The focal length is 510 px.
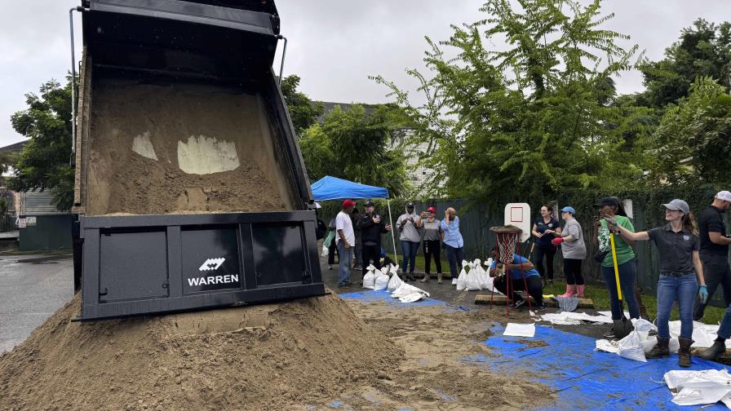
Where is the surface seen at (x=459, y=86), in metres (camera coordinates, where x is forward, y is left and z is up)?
(11.65, -2.14, 2.71)

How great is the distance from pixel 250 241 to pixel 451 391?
7.26ft

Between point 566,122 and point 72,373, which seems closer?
point 72,373

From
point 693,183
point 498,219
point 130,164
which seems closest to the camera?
point 130,164

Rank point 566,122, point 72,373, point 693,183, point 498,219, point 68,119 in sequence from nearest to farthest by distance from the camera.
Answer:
point 72,373 → point 693,183 → point 566,122 → point 498,219 → point 68,119

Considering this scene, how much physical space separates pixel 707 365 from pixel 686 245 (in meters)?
1.18

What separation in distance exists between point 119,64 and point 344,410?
415 cm

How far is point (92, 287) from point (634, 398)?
14.8 feet

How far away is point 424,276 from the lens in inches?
466

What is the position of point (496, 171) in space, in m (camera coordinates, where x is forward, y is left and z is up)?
(11.84, -3.02, 0.78)

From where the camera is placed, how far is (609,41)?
36.3 feet

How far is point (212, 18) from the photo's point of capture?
209 inches

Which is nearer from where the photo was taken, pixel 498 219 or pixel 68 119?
pixel 498 219

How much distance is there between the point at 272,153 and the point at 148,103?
1.38 meters

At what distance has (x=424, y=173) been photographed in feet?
49.1

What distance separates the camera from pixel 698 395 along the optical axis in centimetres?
417

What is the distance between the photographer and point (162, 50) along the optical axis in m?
5.45

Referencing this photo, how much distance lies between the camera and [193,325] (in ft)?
13.7

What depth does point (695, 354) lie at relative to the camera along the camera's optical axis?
533 centimetres

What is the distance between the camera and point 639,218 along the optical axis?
30.8 feet

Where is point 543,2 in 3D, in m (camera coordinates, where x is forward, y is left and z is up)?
(11.12, -3.86, 4.39)

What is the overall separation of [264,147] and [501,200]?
8.18m
